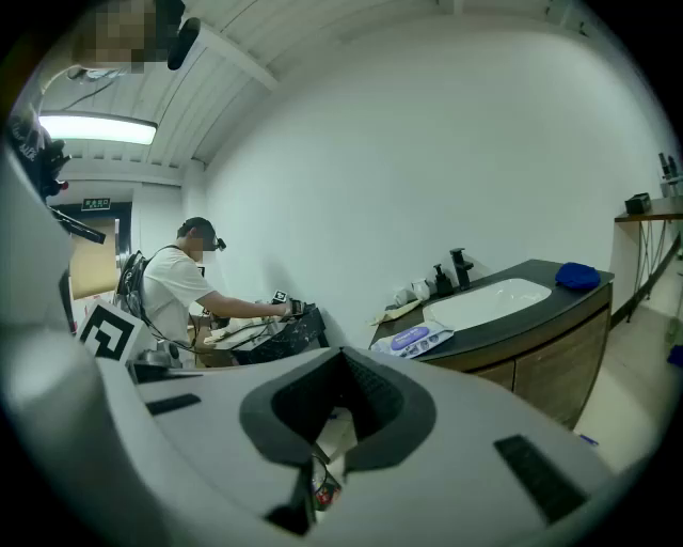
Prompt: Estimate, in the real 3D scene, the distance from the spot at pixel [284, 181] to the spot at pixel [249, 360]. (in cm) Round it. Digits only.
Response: 106

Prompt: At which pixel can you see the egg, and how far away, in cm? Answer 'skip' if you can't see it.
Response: skip

